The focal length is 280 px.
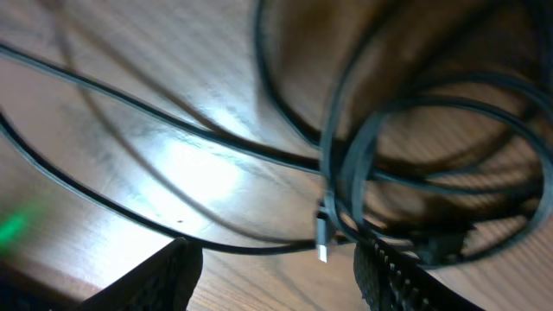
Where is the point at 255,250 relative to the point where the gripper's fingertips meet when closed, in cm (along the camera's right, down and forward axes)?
(-1.4, 2.5, 8.1)

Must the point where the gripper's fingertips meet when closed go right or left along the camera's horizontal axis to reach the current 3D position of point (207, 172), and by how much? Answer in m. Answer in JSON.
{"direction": "left", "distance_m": 0.036}

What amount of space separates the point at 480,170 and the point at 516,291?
0.112 m

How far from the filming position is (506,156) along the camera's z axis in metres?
0.134

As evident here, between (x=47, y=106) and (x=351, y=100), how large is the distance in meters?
0.142

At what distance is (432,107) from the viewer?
12.4cm

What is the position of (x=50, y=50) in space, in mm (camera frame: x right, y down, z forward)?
(-97, -45, 118)

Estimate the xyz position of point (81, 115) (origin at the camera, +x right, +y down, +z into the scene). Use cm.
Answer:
(-9.5, -2.0, 13.4)

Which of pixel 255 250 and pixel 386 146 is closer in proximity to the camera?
pixel 386 146

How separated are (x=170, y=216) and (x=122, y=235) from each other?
4.0cm

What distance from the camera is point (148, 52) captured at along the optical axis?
11.7cm

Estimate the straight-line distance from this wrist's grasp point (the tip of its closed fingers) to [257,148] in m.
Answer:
0.058

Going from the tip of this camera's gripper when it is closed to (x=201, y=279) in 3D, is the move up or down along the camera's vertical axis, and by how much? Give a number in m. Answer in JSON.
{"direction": "down", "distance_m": 0.052}

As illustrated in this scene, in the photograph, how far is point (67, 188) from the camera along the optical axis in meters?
0.158

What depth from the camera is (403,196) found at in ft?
0.491

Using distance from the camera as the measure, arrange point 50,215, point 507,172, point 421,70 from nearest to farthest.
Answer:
point 421,70 < point 507,172 < point 50,215

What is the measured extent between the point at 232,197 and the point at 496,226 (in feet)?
0.494

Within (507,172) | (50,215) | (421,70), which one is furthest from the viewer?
(50,215)

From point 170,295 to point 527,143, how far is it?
16.3 centimetres

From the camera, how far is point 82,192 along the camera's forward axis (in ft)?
0.523

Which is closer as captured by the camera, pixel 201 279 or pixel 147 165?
pixel 147 165

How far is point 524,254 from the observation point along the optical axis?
0.168 m

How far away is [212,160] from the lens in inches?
5.67

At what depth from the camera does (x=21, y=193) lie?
16.2 cm

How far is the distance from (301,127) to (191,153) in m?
0.057

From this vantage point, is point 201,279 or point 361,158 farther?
point 201,279

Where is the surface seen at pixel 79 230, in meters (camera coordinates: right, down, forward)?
(-0.126, 0.047, 0.176)
